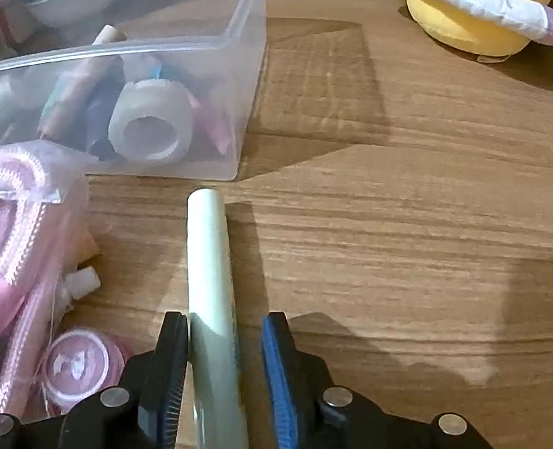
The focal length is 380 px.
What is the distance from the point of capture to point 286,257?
152mm

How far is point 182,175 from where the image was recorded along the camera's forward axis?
17.8 cm

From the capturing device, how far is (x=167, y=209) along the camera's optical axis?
0.168m

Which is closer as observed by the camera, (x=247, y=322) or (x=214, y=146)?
(x=247, y=322)

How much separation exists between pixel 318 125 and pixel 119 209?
114 millimetres

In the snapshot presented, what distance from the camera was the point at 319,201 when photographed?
17.0 centimetres

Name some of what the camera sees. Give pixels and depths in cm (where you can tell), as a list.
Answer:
- clear plastic bin (247, 26)
- pink round lid (81, 365): 10.7 cm
- pale green tube (213, 254): 13.5 cm

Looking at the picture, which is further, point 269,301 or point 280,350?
point 269,301

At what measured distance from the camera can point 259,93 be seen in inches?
8.89

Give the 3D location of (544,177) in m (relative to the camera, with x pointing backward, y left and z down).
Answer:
(-0.184, -0.161, -0.028)

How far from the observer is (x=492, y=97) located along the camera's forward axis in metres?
0.233

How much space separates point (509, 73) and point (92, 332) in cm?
33.9

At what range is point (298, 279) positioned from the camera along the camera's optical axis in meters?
0.146

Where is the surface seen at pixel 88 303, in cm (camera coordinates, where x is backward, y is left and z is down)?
(-13.7, 7.5, 3.2)

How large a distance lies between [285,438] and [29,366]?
0.289 feet

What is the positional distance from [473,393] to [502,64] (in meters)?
0.280

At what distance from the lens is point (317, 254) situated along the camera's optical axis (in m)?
0.153

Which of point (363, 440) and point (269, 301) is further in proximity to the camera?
point (269, 301)
